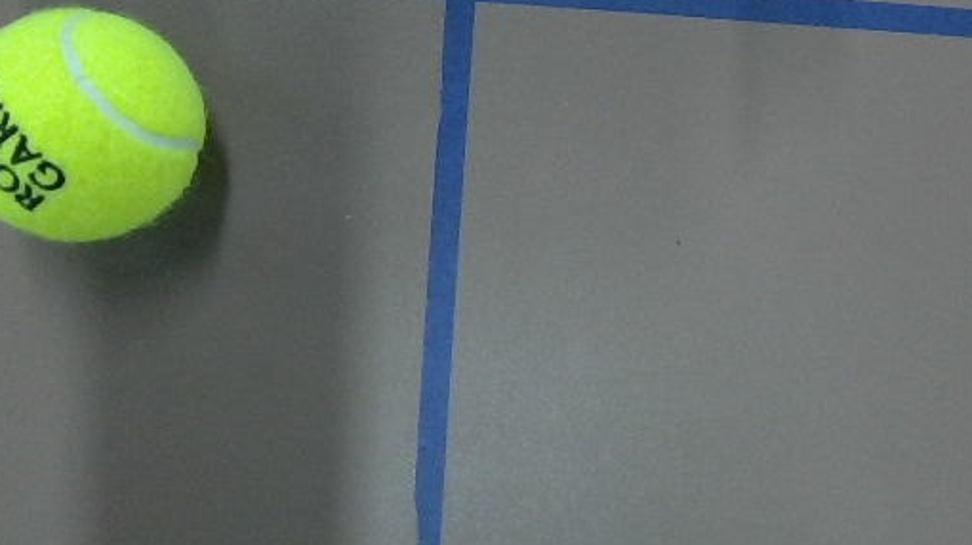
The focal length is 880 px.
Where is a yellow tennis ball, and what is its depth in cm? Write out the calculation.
Pixel: (82, 117)
Edge pixels: (81, 8), (81, 241)
Size in pixels = 241 − 8 = 233 px
Physical size ≈ 6.7 cm
Depth = focal length × physical size ÷ size in pixels = 880 × 6.7 ÷ 233 = 25.3 cm
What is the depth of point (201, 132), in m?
0.269
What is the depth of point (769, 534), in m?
0.322
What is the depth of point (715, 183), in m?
0.312
